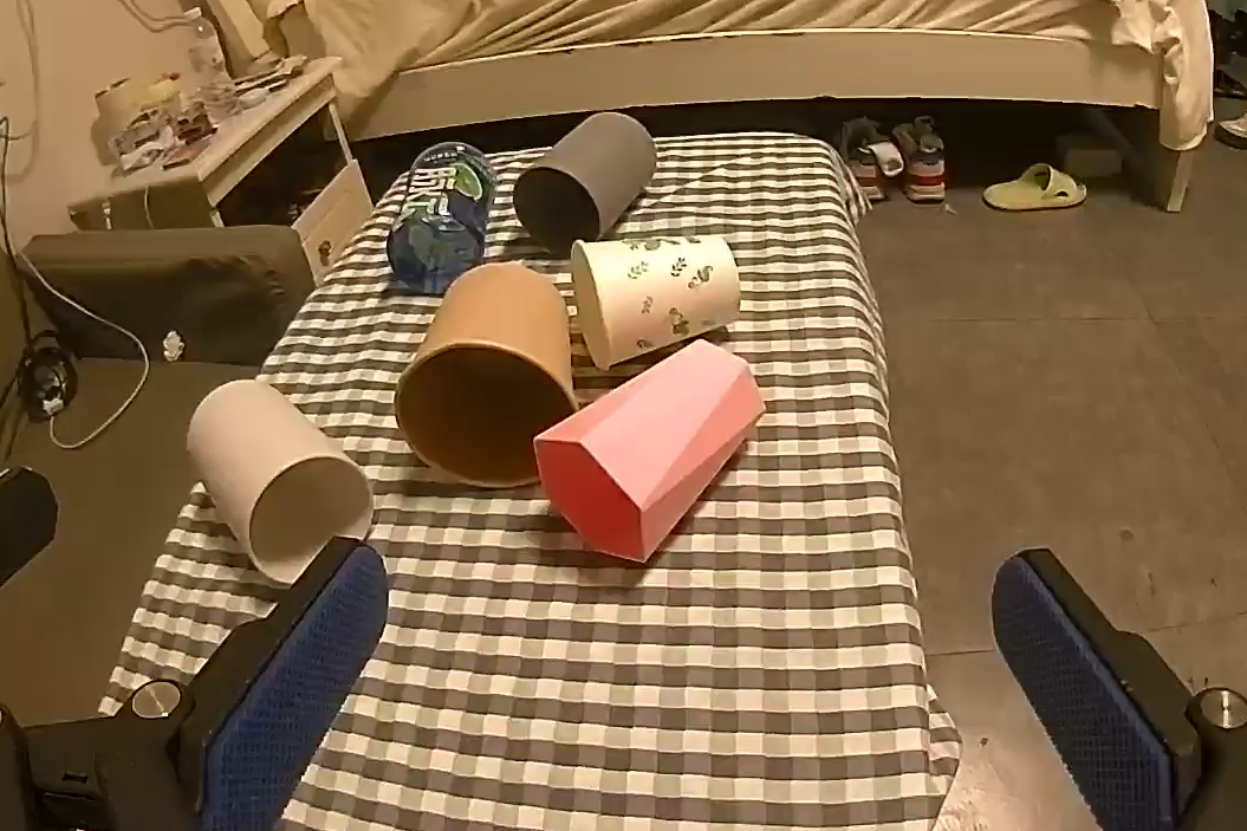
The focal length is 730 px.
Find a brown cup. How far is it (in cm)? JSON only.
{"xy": [487, 377], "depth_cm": 39.7}
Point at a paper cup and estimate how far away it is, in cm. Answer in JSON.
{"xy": [231, 441], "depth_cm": 30.1}
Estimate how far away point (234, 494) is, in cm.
28.3
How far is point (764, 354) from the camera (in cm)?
41.1
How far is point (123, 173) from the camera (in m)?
0.96
